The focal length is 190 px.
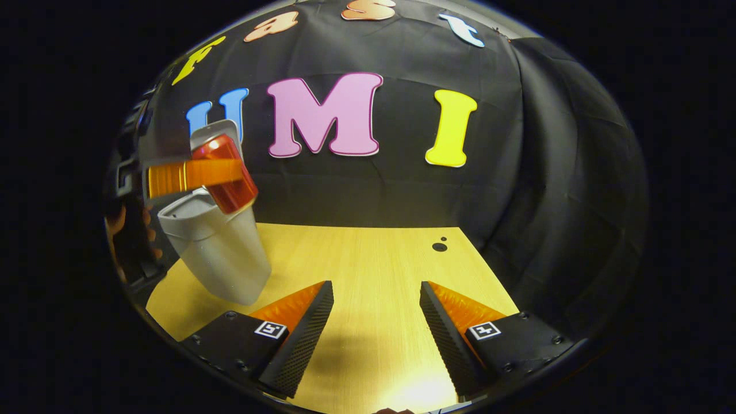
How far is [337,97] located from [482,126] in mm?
495

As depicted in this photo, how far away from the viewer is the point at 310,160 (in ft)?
1.70

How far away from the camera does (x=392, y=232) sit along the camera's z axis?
67.3 centimetres

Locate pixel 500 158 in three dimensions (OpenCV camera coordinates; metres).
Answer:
(0.504, -0.239, 0.552)

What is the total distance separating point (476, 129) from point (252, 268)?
81.0 centimetres

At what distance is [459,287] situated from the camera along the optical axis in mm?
412

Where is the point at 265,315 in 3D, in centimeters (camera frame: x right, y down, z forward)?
(-6.4, 7.2, 8.1)

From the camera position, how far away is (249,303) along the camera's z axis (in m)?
0.31

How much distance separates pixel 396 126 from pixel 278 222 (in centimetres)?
58.9

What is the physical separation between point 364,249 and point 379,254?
5.1 centimetres

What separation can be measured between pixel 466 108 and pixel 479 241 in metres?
0.66

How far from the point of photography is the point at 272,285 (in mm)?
388

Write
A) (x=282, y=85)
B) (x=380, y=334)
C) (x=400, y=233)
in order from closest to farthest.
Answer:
1. (x=380, y=334)
2. (x=282, y=85)
3. (x=400, y=233)

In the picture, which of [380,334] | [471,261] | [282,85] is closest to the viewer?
[380,334]

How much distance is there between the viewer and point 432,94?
17.05 inches

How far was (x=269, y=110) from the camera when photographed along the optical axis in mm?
412

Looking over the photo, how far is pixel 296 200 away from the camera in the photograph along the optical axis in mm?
606

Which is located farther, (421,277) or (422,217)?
(422,217)

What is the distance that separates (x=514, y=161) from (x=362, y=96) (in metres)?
0.65

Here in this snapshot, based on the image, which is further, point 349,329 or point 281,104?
point 281,104

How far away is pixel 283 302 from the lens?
10.3 centimetres

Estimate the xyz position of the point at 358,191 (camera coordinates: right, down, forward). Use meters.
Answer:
(-0.040, -0.080, 0.595)

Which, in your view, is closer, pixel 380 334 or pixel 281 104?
pixel 380 334
